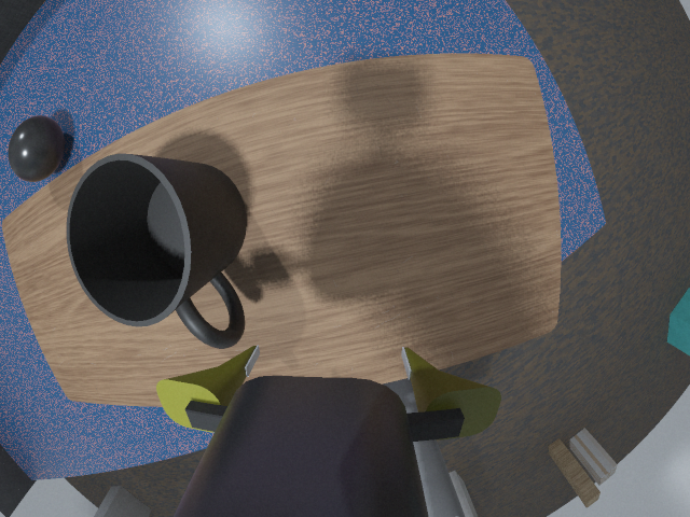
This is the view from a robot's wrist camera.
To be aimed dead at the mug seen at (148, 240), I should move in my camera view up.
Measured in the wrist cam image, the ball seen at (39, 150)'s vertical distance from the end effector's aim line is 4.8 in up.
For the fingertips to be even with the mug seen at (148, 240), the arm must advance 2.4 in.
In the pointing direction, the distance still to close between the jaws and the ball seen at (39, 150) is 0.9 in.
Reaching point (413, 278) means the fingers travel 2.1 in right, 0.4 in up and 3.1 in forward.
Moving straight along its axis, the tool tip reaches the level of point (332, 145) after 3.0 in.
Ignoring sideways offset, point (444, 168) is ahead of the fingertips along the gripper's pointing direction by 3.2 in.
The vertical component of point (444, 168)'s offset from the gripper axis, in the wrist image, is 3.4 in up.
